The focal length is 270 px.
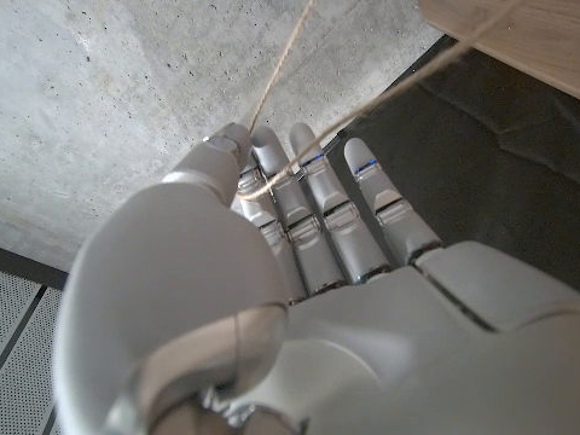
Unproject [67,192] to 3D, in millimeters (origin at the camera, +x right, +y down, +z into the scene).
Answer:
(-752, -75, 932)

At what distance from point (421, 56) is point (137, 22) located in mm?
731

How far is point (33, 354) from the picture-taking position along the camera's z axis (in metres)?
0.955

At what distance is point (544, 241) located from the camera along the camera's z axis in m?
0.331

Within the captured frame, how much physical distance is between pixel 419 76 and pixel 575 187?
438 millimetres

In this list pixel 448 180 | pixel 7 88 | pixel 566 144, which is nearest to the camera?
pixel 566 144

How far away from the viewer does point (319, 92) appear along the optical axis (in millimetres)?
822

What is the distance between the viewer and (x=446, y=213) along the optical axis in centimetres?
44.6

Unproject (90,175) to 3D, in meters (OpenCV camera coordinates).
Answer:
(-0.653, -0.124, 0.902)

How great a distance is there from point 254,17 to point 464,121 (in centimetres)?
54.5

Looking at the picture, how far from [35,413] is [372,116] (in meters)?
1.368

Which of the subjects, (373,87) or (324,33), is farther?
(373,87)

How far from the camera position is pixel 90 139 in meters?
0.829

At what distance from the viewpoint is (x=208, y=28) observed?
0.693 metres

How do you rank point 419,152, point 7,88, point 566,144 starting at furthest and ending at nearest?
point 7,88 > point 419,152 > point 566,144

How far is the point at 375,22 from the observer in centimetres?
72.6

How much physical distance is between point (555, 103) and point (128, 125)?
38.69 inches

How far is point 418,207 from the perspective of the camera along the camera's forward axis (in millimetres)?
491

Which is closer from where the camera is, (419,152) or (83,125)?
(419,152)

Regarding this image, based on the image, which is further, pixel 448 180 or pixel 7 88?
pixel 7 88

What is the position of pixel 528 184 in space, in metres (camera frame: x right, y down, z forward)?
(0.346, -0.044, 0.381)

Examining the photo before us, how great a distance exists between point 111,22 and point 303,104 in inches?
20.09

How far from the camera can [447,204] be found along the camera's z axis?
1.488 feet
